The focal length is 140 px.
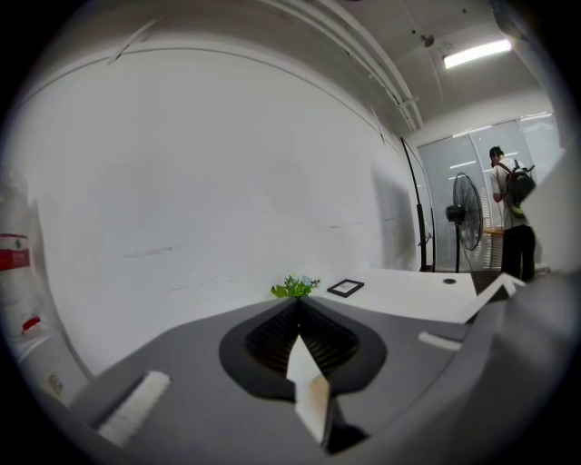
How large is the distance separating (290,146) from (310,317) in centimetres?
65.3

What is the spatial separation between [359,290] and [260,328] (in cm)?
64.8

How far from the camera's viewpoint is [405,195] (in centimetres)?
151.4

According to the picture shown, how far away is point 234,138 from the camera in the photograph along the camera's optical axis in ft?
1.428

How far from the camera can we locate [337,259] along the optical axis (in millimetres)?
671

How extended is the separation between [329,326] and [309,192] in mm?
579

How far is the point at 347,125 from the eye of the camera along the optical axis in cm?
86.5

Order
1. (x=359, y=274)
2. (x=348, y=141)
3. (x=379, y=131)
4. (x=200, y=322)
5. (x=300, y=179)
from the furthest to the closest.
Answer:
1. (x=379, y=131)
2. (x=348, y=141)
3. (x=359, y=274)
4. (x=300, y=179)
5. (x=200, y=322)

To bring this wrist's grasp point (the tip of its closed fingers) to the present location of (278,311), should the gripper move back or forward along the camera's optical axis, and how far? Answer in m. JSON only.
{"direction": "back", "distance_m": 0.027}

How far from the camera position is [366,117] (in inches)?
44.45

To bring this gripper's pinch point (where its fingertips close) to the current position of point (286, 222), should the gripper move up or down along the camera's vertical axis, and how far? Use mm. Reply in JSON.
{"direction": "up", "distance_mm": 90}

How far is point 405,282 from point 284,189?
27.80 inches

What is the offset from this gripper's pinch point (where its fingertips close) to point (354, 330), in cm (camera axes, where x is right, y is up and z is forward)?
(2.5, 0.2, -5.1)

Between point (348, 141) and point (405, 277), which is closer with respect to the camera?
point (405, 277)

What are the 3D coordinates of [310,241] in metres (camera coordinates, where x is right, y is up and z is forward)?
(0.081, -0.042, 0.587)

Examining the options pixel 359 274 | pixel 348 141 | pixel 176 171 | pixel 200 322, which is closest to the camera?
pixel 200 322

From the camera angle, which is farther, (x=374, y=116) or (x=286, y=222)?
(x=374, y=116)

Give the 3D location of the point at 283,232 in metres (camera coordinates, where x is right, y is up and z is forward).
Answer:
(-0.033, -0.002, 0.521)

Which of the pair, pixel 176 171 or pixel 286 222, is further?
pixel 286 222

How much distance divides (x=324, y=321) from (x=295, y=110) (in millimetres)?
892

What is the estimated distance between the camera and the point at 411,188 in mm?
1854

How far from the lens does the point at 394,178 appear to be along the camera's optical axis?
1.308 metres

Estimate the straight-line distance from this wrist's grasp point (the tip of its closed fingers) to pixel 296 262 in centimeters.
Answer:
43.8

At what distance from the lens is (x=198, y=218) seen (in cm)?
36.9

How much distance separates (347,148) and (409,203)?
159.1cm

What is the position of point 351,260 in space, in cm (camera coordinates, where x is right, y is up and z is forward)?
(34.0, -16.5, 73.7)

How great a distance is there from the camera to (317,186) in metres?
0.630
